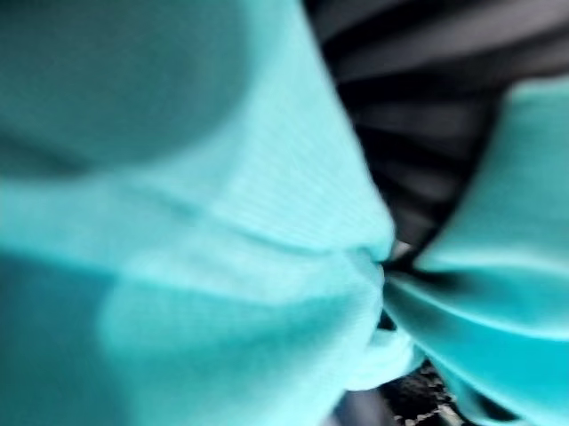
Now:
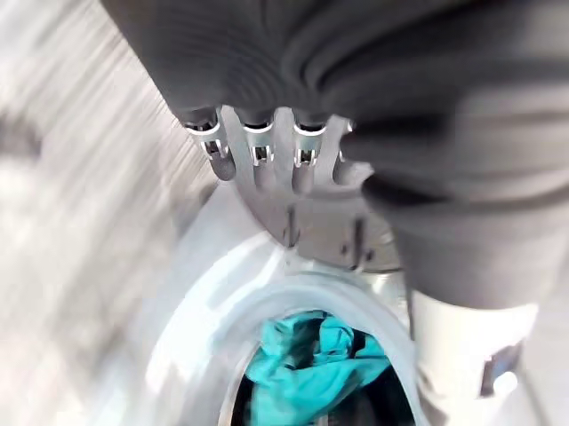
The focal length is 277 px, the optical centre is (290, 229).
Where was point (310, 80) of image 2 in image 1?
moved
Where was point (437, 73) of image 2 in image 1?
moved
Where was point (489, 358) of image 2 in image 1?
out of view
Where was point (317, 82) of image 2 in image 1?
moved
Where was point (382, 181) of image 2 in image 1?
on the gripper
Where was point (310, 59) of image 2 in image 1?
moved
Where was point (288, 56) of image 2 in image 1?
moved
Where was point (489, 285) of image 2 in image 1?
out of view
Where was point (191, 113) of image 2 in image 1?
moved
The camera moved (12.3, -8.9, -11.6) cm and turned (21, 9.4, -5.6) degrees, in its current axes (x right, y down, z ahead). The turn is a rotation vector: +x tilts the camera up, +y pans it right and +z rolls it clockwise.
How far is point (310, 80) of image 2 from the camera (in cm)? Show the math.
Match in image 1: it moved, so can't triangulate
Depth ≈ 7.0 cm
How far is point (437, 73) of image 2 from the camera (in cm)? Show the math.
Match in image 1: it moved, so can't triangulate
Depth ≈ 4.9 cm
